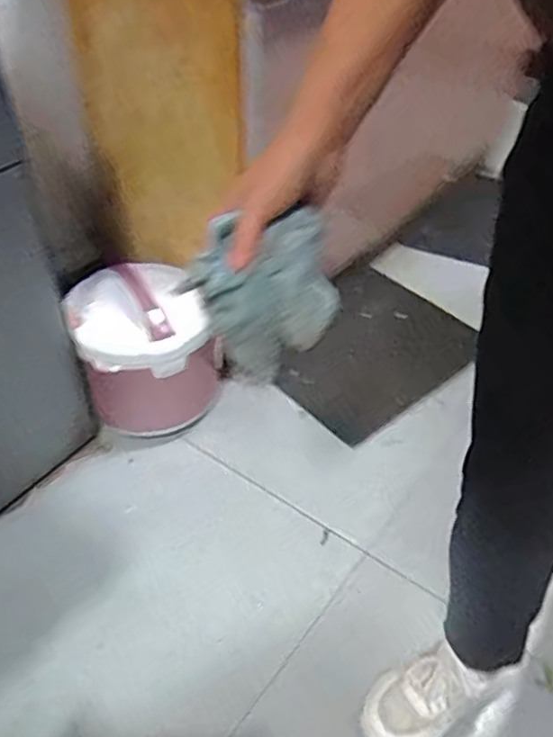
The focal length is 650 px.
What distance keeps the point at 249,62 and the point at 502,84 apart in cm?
122.8

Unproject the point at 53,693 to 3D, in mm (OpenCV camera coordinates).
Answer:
(-300, 438, 870)

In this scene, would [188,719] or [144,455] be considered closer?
[188,719]

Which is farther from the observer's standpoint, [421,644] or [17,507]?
[17,507]

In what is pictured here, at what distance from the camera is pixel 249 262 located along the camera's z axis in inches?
19.26

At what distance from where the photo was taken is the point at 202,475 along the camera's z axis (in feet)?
3.745

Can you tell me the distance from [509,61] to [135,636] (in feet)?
5.797

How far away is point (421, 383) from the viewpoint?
4.623ft

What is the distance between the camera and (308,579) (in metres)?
0.999

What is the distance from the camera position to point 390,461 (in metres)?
1.140

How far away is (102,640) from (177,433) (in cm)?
38.0

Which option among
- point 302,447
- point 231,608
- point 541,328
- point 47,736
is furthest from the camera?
point 302,447

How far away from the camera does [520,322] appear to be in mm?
568

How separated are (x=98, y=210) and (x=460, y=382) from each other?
2.545 ft

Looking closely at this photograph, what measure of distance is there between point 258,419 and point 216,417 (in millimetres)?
77

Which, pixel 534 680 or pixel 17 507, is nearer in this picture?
pixel 534 680

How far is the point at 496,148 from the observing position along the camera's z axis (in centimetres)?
177.2

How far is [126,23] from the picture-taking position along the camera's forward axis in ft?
3.349

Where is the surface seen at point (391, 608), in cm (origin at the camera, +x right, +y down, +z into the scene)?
(16.8, 35.2, 94.1)

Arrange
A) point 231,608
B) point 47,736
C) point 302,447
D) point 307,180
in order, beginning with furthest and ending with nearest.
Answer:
point 302,447, point 231,608, point 47,736, point 307,180

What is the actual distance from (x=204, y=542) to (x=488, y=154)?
1.324 meters

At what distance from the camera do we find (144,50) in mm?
1034

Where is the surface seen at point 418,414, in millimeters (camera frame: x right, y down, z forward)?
(265, 87, 1213)
